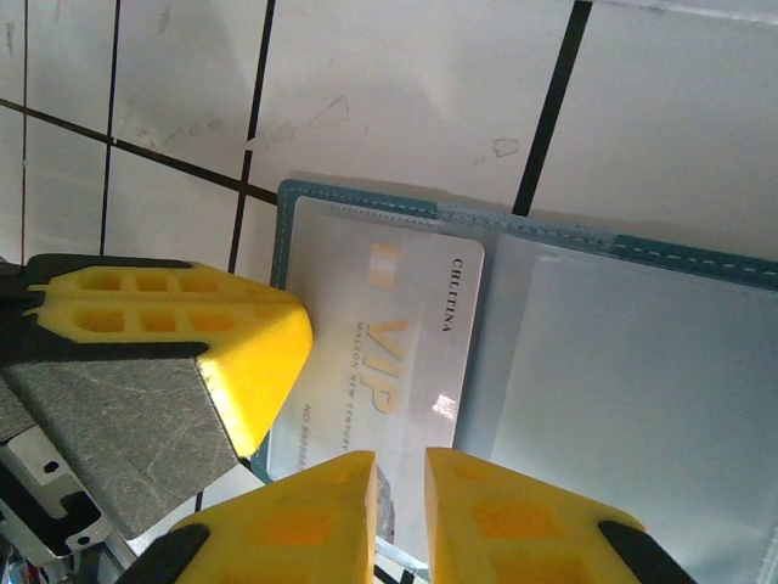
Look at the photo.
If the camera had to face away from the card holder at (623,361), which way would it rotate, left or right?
left

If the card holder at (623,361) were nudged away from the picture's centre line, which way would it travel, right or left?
right

